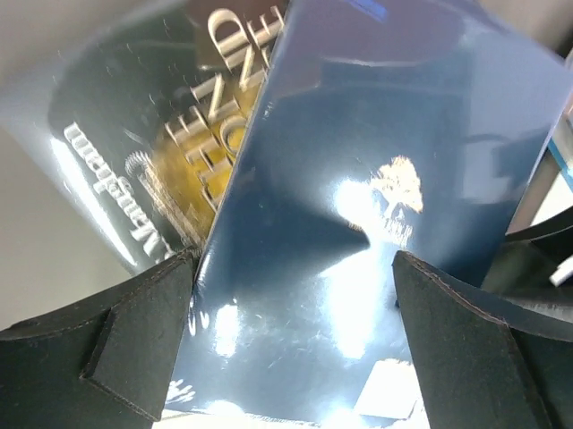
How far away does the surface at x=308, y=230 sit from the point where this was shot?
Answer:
14.7 cm
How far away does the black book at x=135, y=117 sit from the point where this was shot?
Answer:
14.5 cm
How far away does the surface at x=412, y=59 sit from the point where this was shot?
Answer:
13.9 cm
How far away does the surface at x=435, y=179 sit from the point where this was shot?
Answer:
15.3 cm
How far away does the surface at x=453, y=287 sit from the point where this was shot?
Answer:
9.9 cm
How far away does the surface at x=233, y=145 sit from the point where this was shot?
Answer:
15.8 cm
